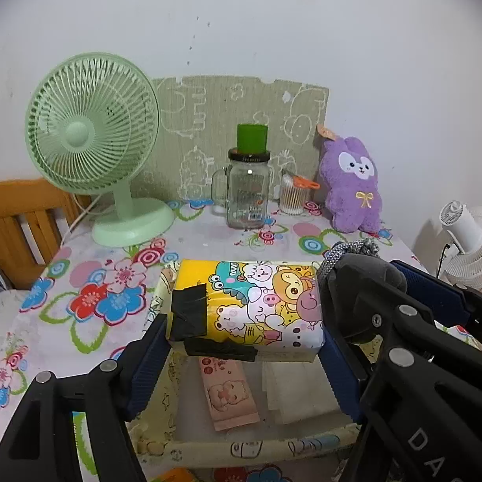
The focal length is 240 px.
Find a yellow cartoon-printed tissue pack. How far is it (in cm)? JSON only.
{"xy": [231, 310], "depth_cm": 11.2}
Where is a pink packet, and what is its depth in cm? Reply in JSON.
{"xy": [229, 397], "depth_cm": 18.7}
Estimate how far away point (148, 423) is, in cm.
10.7
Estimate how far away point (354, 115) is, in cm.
45.7
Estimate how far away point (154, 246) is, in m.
0.400
